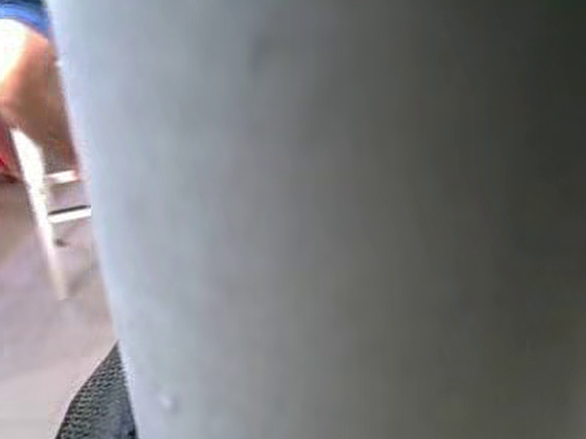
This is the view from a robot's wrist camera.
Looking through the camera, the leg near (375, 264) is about 4.6 centimetres away.
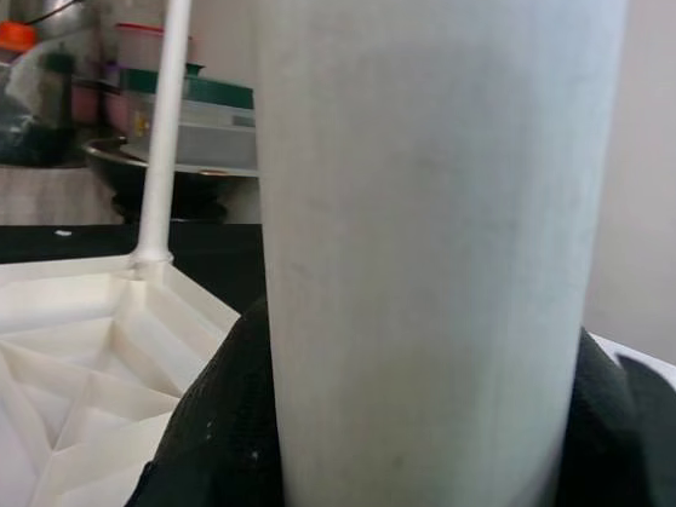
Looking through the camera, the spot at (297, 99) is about 5.7 centimetres away.
